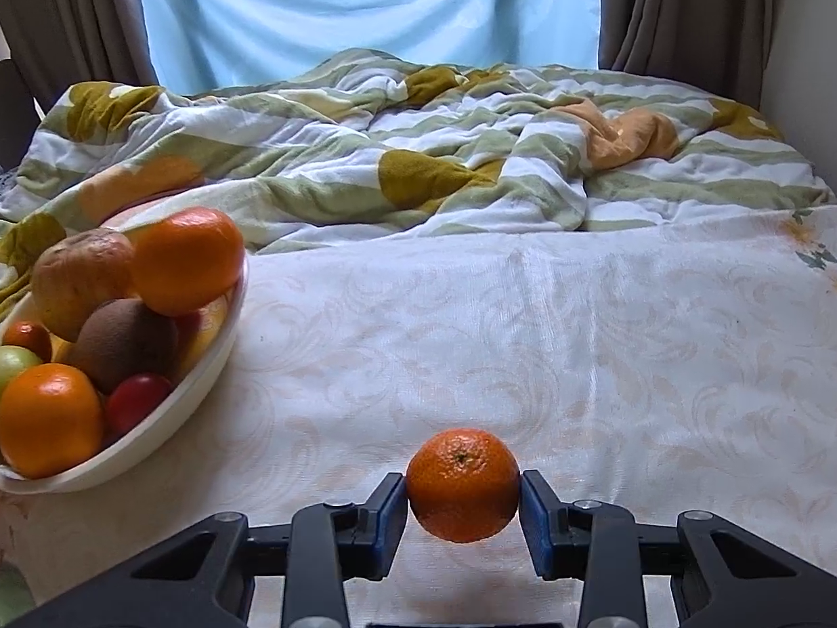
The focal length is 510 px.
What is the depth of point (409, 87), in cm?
91.2
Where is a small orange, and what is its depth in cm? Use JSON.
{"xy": [462, 475], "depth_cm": 13.7}
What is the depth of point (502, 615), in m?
0.16
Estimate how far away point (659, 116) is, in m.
0.75
